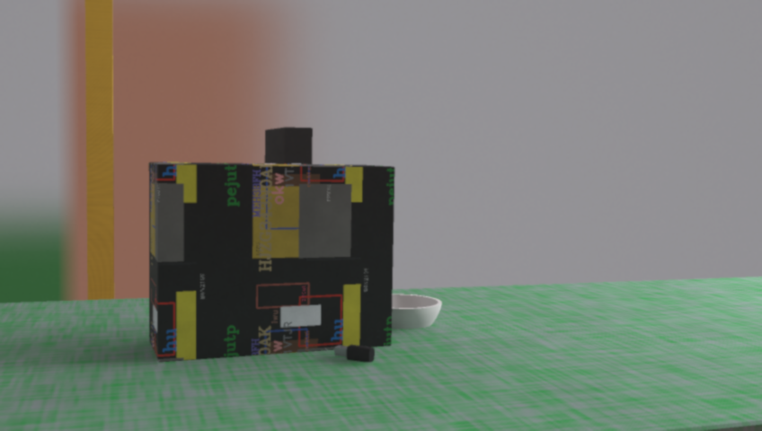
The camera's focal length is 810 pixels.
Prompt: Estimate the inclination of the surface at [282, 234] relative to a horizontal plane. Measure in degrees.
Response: 90

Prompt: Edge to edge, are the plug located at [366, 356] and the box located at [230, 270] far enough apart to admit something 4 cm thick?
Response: Nope.

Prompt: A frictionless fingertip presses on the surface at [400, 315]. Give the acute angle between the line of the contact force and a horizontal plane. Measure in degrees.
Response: 18

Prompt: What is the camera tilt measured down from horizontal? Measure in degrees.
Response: 4

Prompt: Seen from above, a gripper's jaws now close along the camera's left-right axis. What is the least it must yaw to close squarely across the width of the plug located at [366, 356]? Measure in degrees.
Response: 65

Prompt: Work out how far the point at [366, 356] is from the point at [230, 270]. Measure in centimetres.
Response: 13

